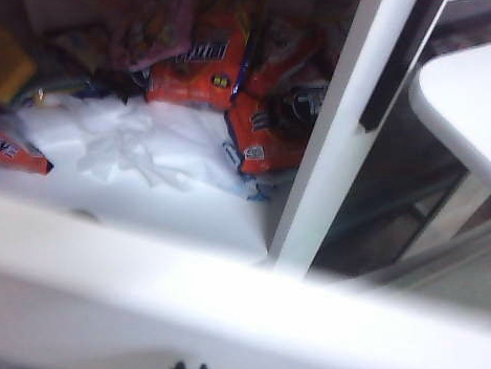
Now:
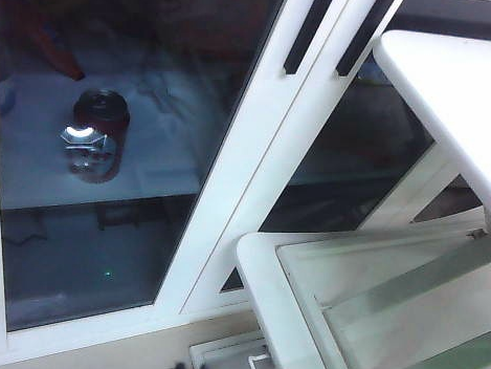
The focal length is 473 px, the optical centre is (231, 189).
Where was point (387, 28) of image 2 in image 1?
[423, 55]
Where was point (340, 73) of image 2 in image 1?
[365, 127]
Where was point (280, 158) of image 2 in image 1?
[309, 223]
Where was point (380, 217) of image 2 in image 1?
[436, 225]
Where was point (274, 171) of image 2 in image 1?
[306, 235]
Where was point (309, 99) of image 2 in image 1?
[332, 160]
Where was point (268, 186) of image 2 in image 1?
[302, 249]
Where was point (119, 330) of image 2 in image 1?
out of view
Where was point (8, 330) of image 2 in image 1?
out of view
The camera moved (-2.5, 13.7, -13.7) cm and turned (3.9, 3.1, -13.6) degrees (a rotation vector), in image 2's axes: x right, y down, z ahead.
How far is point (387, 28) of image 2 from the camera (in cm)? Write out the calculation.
In image 1: (423, 55)
Lens distortion: small
With the camera's turn undone = (423, 55) rotated by (-3.9, -3.1, 13.6) degrees = (413, 135)
Shift in y = 135 − 28 = 107 px
Pixels from centre = 135 − 189 = -54 px
Depth = (focal length × move down − pixels from centre × move ahead) ÷ shift = (473 × 13.7 − (-54) × (-13.7)) ÷ 107 = (6480.1 − 739.8) ÷ 107 = 5740.3 ÷ 107 = 53.6 cm
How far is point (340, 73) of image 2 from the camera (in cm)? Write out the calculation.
In image 1: (365, 127)
Lens distortion: small
With the camera's turn undone = (365, 127) rotated by (-3.9, -3.1, 13.6) degrees = (344, 189)
Shift in y = 189 − 73 = 116 px
Pixels from centre = 189 − 189 = 0 px
Depth = (focal length × move down − pixels from centre × move ahead) ÷ shift = (473 × 13.7 − 0 × (-13.7)) ÷ 116 = (6480.1 − 0) ÷ 116 = 6480.1 ÷ 116 = 55.9 cm
